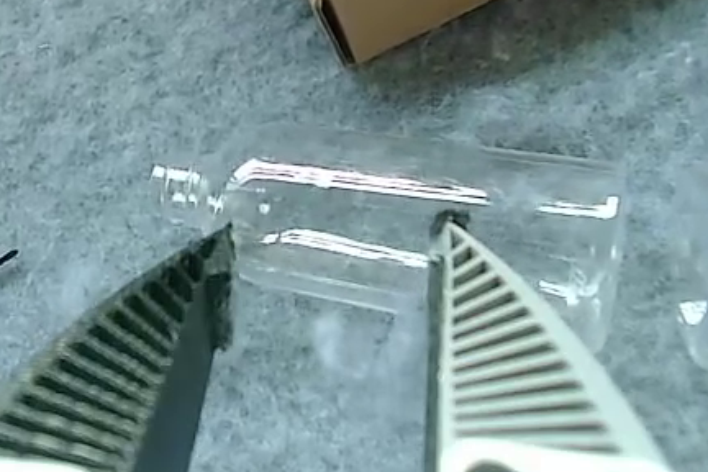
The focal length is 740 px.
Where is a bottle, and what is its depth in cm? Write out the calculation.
Position in the image: (330, 212)
Opposite edges: (151, 175), (618, 259)
Size in the image = sqrt((618 - 151)^2 + (259 - 175)^2) = 474 px
Real size ≈ 12.7 cm
Depth = focal length * real size / size in the image = 740 * 12.7 / 474 = 19.8 cm
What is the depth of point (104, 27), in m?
0.25
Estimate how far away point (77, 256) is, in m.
0.22
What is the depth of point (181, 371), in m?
0.10
